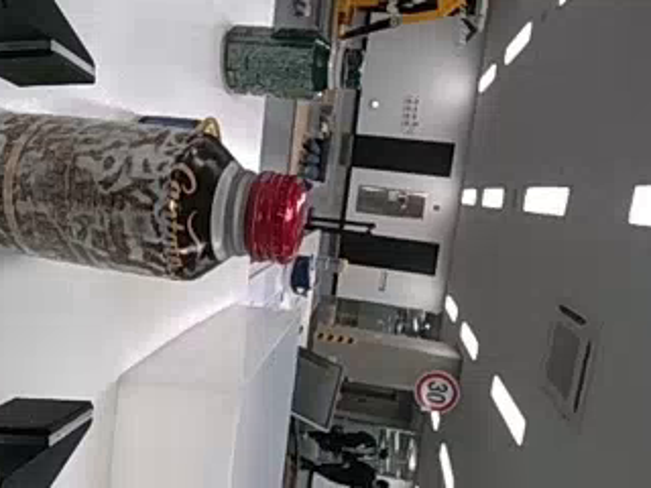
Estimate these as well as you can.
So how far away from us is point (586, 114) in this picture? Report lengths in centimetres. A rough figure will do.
431 centimetres.
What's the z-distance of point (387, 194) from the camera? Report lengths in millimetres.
The depth is 10903 millimetres.
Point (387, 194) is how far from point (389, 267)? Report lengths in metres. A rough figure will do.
The distance is about 1.83 metres.
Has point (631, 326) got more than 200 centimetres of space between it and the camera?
yes
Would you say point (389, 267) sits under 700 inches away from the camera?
yes
